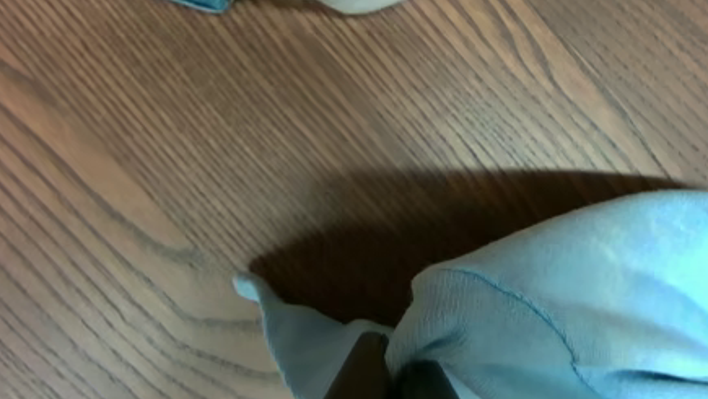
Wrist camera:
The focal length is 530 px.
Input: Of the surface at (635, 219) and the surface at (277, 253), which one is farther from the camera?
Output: The surface at (277, 253)
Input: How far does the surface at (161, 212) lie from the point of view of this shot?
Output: 21.3 cm
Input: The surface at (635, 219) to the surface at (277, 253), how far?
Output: 13.1 cm
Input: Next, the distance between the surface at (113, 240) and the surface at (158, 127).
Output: 4.7 cm
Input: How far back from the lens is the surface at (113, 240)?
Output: 21.4 cm
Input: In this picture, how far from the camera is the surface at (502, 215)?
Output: 20.7 cm
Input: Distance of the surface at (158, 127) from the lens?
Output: 21.0 cm
